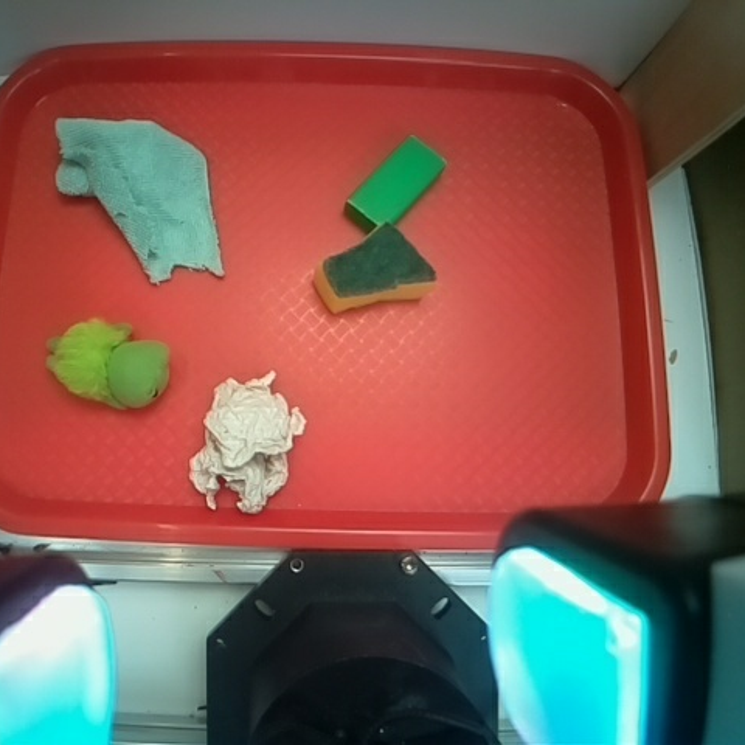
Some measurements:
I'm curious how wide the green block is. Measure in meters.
0.028 meters
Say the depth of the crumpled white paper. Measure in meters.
0.252 meters
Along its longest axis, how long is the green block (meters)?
0.060 meters
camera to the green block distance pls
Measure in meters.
0.286 meters
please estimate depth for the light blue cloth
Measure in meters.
0.287 meters
